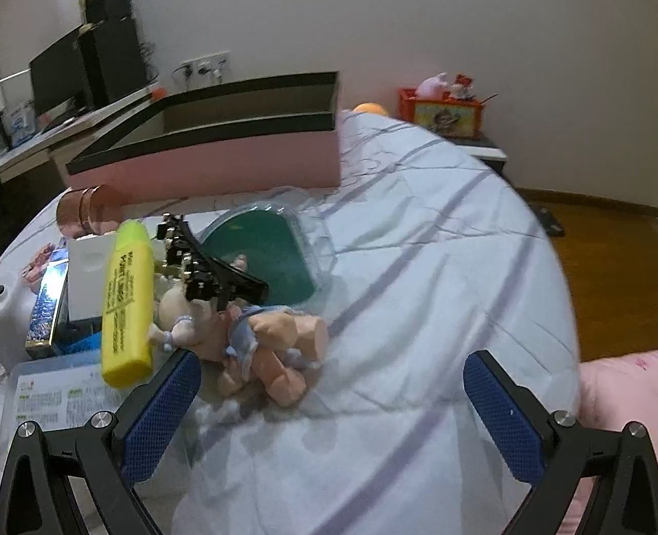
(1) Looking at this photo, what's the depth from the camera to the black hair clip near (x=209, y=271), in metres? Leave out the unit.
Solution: 0.113
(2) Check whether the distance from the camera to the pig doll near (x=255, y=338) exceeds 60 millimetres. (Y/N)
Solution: Y.
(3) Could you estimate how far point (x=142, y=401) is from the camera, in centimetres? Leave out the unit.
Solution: 7.3
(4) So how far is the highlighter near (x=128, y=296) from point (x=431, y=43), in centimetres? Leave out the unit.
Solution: 141.2
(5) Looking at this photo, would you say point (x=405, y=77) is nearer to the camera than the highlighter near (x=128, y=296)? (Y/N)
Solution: N.
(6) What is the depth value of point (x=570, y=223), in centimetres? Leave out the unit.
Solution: 131.4
